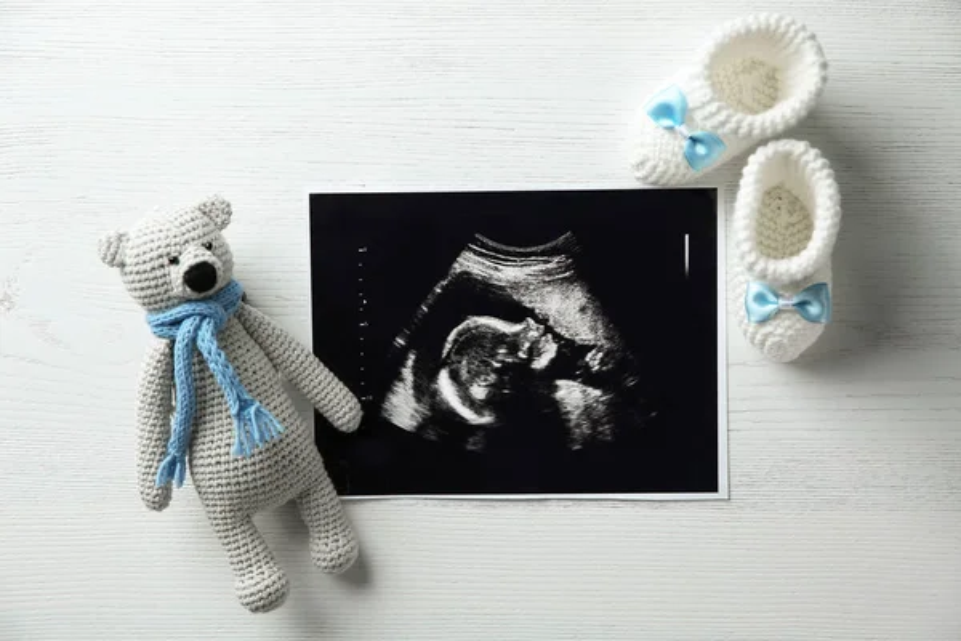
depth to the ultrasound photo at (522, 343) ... 55.0 cm
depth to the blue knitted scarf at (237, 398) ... 50.4 cm
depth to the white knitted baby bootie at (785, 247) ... 52.8 cm
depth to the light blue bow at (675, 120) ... 52.0 cm
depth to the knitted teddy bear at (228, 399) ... 50.4 cm
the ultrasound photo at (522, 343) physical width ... 18.2 cm
